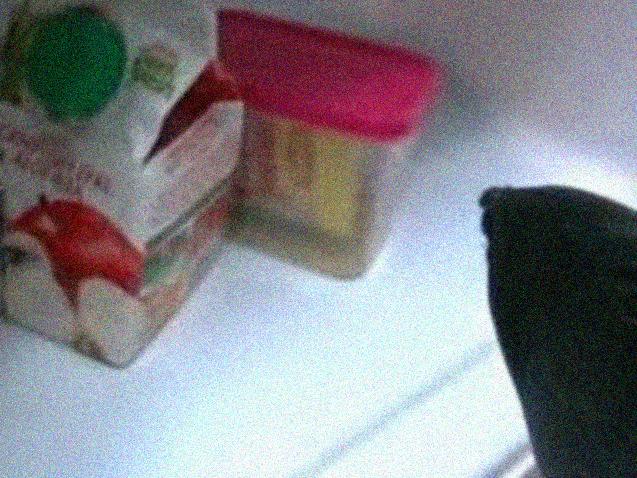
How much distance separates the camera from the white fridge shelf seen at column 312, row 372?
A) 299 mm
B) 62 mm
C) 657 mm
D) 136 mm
A
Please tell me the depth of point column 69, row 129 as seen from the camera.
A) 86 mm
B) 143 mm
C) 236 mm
C
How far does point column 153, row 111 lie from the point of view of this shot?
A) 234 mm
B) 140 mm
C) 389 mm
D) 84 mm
A
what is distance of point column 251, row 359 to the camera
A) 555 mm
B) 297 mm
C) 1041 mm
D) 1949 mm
B
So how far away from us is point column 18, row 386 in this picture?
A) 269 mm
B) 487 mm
A
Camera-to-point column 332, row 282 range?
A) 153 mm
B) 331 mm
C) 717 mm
B
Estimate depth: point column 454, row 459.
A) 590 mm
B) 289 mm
B
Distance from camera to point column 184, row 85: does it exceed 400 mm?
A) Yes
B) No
B
